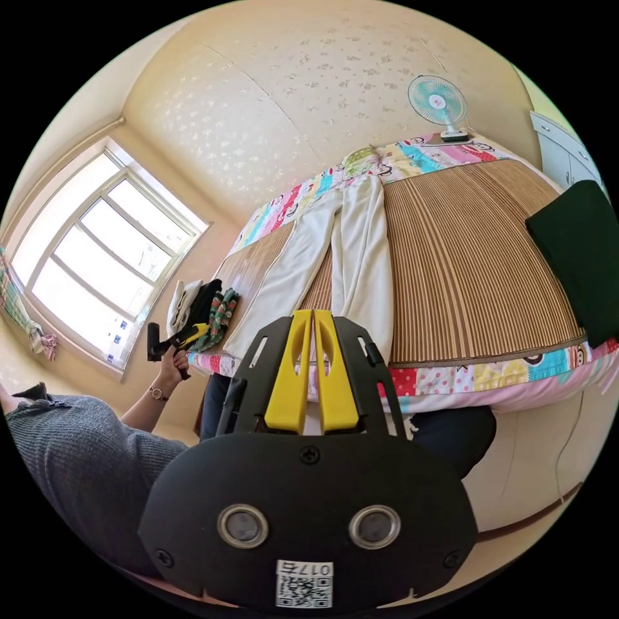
<question>Please tell me whether the spot at (x=209, y=296) or the spot at (x=400, y=304) is farther from the camera. Format: JSON</question>
<answer>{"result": "spot at (x=209, y=296)"}</answer>
<question>Between the spot at (x=343, y=251) and the spot at (x=460, y=229), which is further from where the shot was taken? Format: JSON</question>
<answer>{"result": "spot at (x=343, y=251)"}</answer>
<question>So how far away from us is the spot at (x=276, y=235) in this picture? (in cm) Format: JSON</question>
<answer>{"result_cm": 100.9}</answer>
<question>How far is the spot at (x=306, y=301) from where the picture was taken? (in cm) Format: JSON</question>
<answer>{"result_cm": 54.3}</answer>
<question>the depth at the spot at (x=187, y=257)? (in cm) Format: JSON</question>
<answer>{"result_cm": 157.9}</answer>
<question>Any idea how far the spot at (x=400, y=304) is from the spot at (x=276, y=235)? (in cm) Format: JSON</question>
<answer>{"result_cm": 88.0}</answer>
<question>If I drew a straight line from the spot at (x=343, y=251) to the spot at (x=187, y=257), how long would it be? (in cm) Format: JSON</question>
<answer>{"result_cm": 176.2}</answer>
